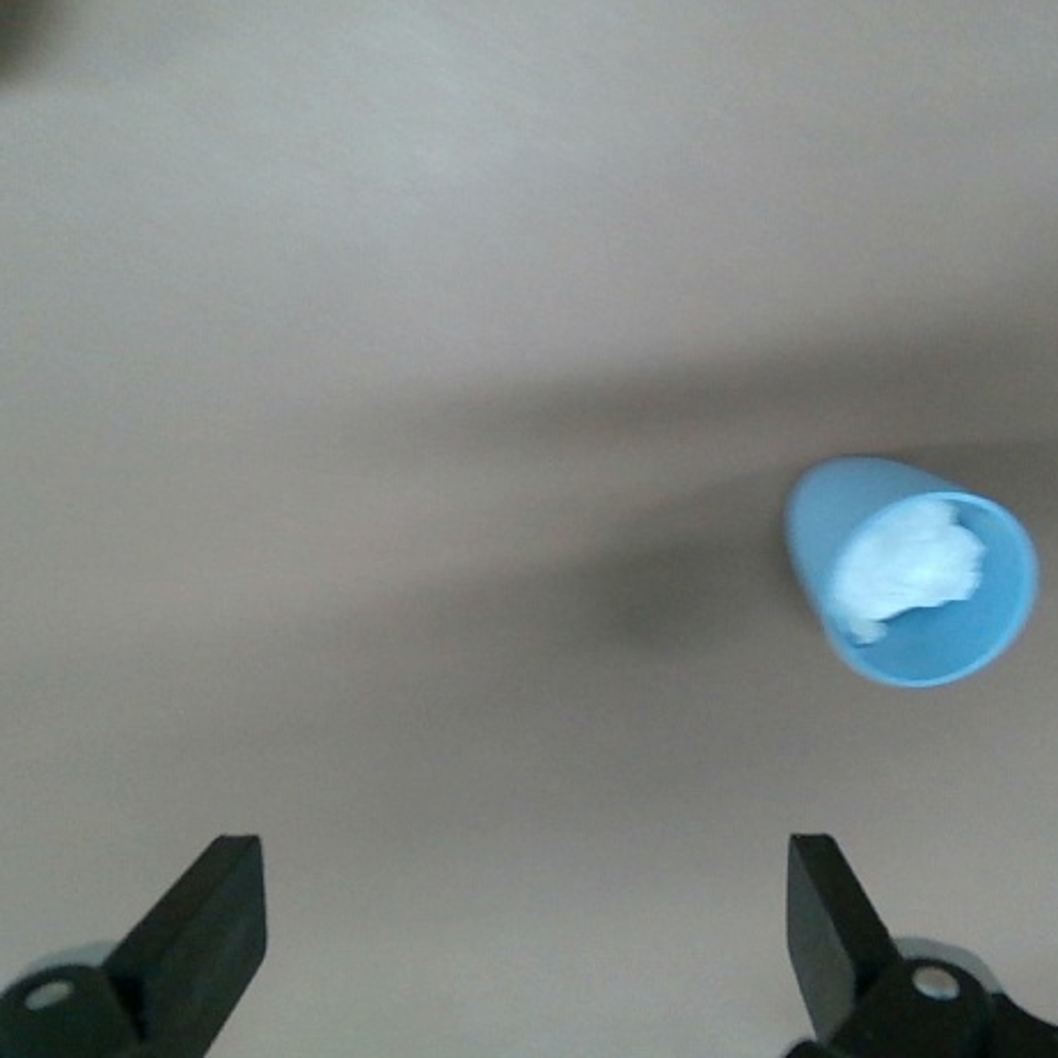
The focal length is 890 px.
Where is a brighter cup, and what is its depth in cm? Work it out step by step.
Location: (930, 646)
Edge pixels: (862, 674), (940, 479)
Apparent span = √((940 - 862)² + (674 - 479)²) = 210 px
Real span ≈ 8.1 cm
Depth = focal length · real span / apparent span = 890 · 8.1 / 210 = 34.3 cm
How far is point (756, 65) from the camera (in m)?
0.366
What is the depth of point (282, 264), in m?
0.382
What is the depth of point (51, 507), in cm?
41.0
